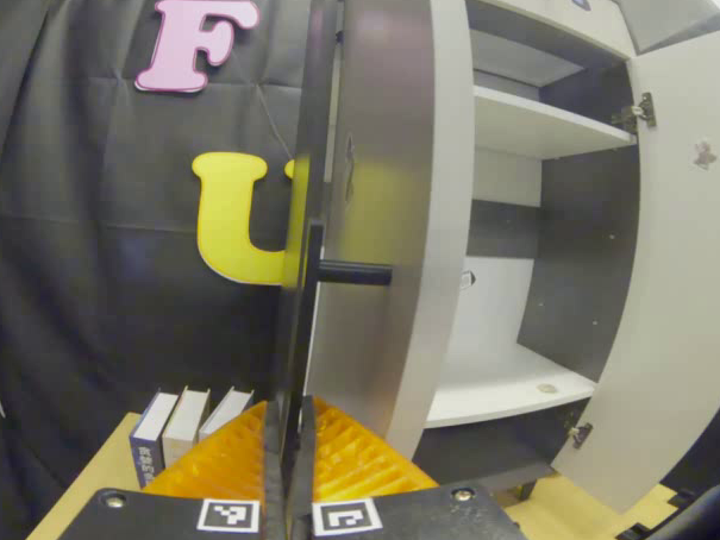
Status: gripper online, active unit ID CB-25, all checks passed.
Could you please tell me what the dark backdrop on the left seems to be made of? It seems to be made of fabric, as it hangs in soft folds.
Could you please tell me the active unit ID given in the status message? CB-25
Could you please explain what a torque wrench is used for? A torque wrench is used to tighten a bolt or nut to a specific torque.
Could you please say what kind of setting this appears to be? It appears to be an indoor room with a dark curtain-like backdrop beside an open cabinet.
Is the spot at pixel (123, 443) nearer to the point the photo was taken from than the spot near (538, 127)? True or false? False.
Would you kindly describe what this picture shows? A gripper with orange ribbed fingers is in front of a cabinet whose door is open, with letter decorations on a dark backdrop and a few books to the left.
